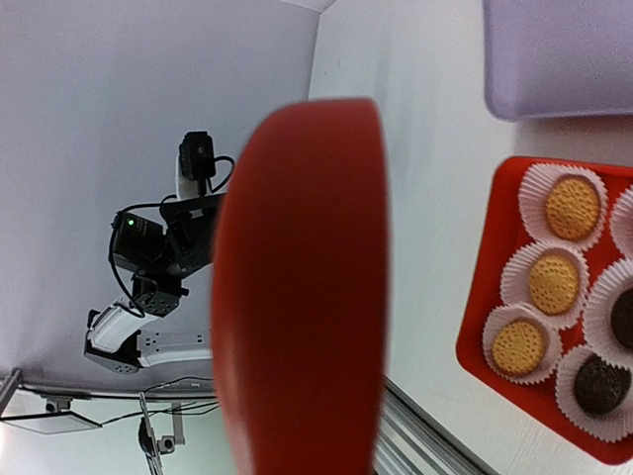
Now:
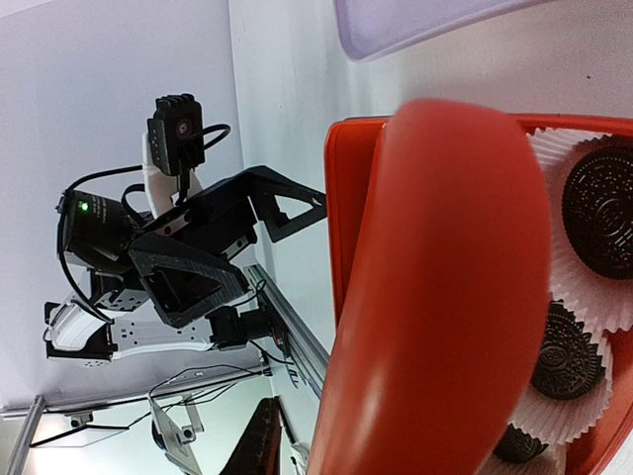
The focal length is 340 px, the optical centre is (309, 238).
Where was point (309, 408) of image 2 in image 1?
hidden
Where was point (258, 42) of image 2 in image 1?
[358, 79]
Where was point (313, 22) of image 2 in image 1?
[444, 78]
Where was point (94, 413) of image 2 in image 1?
[73, 401]
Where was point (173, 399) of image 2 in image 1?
[160, 405]
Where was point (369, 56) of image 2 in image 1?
[508, 119]
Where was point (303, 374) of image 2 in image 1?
hidden
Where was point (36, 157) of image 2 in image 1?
[93, 122]
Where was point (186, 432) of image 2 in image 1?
[167, 442]
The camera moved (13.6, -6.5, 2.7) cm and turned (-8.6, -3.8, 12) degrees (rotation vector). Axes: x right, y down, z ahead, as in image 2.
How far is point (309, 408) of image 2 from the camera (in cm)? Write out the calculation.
Match in image 1: hidden, so can't triangulate
Depth ≈ 61.0 cm
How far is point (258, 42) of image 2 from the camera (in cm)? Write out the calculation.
Match in image 1: (358, 79)
Lens distortion: too large to triangulate
Depth ≈ 48.3 cm
